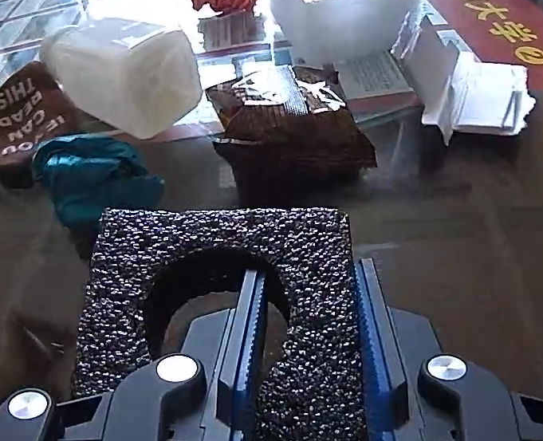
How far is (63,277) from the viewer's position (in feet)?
0.676

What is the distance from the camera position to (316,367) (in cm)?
10.1

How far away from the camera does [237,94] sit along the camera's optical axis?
0.233 meters

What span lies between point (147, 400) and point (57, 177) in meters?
0.153

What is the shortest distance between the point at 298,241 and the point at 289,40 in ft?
0.735

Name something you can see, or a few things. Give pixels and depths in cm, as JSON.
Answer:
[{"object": "black foam block", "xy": [219, 257], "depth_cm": 12.3}, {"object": "brown bag", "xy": [289, 121], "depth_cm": 21.7}]

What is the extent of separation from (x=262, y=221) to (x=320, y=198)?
102 millimetres

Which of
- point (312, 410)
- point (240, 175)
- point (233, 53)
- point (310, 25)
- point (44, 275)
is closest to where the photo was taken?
point (312, 410)

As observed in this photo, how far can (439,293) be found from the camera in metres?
0.181

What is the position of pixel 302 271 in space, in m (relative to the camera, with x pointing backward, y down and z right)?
(-0.115, 0.012, 0.007)

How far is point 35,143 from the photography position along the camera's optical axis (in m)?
0.262

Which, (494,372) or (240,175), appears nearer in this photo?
(494,372)

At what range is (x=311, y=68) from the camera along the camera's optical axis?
0.294m

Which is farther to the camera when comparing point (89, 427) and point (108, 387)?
point (108, 387)

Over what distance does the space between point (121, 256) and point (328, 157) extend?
0.127 m

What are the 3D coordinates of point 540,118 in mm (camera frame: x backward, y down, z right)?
(-242, -54, 152)

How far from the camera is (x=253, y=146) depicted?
8.59 inches

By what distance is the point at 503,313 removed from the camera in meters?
0.171
